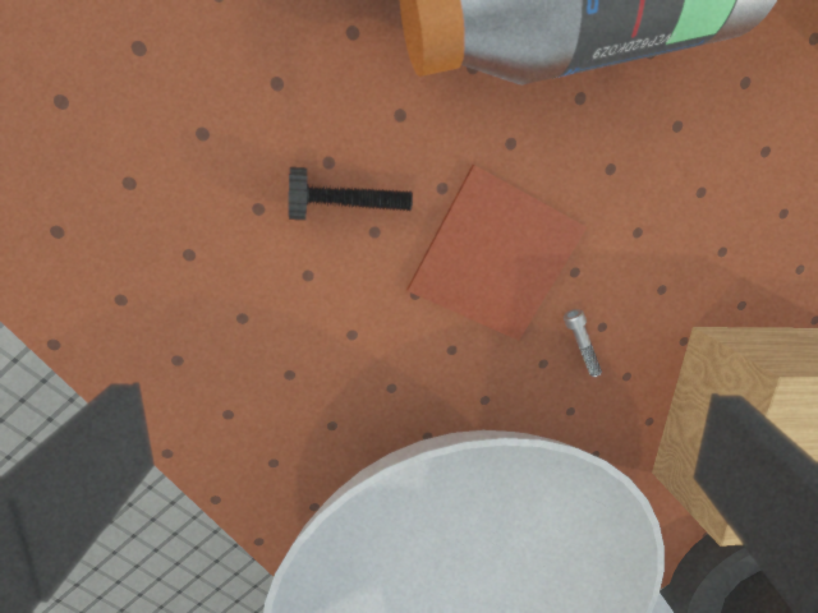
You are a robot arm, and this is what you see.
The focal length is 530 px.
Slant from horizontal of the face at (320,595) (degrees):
48
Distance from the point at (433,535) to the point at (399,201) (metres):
0.173
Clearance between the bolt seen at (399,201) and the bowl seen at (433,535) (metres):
0.088
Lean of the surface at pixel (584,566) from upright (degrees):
38
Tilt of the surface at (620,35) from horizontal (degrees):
40
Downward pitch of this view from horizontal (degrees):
67
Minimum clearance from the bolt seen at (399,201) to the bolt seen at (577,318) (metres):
0.088
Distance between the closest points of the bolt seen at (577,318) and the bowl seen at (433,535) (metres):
0.039
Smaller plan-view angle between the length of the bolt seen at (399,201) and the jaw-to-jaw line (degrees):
5
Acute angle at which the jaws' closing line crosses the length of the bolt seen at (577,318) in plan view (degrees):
64
